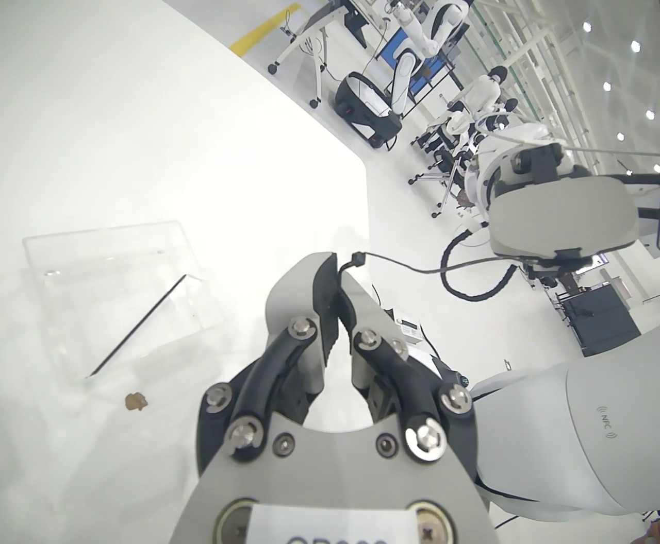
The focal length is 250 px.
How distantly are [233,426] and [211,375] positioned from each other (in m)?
0.168

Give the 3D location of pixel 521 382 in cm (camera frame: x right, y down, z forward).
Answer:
(31.2, 18.6, 40.1)

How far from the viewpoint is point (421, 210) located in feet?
8.605

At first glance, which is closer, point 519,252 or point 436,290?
point 519,252

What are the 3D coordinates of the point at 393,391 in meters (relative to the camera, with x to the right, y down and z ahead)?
(0.017, 0.035, 0.072)

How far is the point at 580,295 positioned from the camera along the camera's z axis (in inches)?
158.91

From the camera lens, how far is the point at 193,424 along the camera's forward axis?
17.8cm

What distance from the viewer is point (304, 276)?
0.105 meters

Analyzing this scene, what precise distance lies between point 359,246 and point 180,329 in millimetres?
298

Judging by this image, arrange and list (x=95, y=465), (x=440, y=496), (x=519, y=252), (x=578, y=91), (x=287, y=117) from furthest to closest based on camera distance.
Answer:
(x=578, y=91), (x=287, y=117), (x=95, y=465), (x=519, y=252), (x=440, y=496)

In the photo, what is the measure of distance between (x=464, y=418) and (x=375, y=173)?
2465mm

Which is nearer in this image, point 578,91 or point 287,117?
point 287,117

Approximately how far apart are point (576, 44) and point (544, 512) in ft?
21.152

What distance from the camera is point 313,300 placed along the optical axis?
0.099 m

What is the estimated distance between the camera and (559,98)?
4127 mm

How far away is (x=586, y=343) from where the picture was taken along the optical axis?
392.8 cm

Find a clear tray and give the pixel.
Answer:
(102, 268)

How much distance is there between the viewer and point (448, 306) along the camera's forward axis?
213.5 cm
